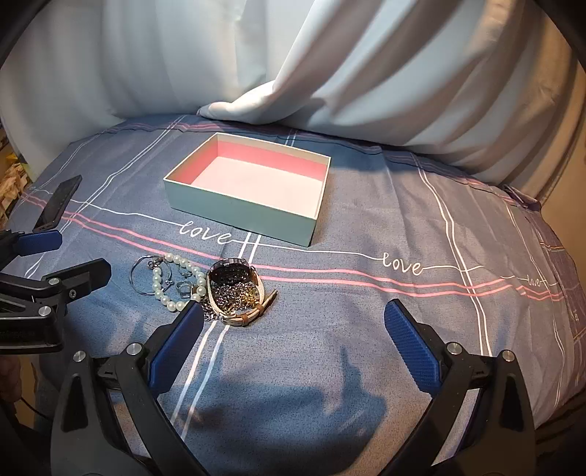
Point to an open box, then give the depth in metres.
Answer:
(234,216), 0.262 metres

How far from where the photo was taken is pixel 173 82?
400 mm

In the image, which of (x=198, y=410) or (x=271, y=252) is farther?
(x=271, y=252)

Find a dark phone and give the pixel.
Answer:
[57,203]

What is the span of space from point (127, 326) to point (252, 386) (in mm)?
128

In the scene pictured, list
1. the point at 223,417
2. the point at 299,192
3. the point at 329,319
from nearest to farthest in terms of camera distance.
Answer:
the point at 223,417 < the point at 329,319 < the point at 299,192

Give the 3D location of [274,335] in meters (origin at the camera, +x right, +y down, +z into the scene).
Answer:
(-0.015, 0.086, 0.184)

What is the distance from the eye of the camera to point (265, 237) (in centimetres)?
27.2

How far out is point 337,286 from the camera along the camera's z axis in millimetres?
229

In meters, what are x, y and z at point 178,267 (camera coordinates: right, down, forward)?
(-0.124, 0.033, 0.221)

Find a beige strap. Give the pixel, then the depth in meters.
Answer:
[262,294], 0.207 meters

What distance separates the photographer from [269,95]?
31.6cm

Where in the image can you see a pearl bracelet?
[159, 289]

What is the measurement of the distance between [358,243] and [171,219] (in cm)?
24.4

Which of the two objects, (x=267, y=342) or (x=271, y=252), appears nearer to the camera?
(x=267, y=342)

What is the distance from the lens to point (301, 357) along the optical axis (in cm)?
17.1

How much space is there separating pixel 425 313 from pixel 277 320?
0.165m

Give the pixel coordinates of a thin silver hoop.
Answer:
(137, 282)

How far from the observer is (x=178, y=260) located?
223 millimetres

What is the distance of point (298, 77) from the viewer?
29.6 cm

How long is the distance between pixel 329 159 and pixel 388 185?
11.7 centimetres

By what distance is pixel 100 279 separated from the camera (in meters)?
0.101
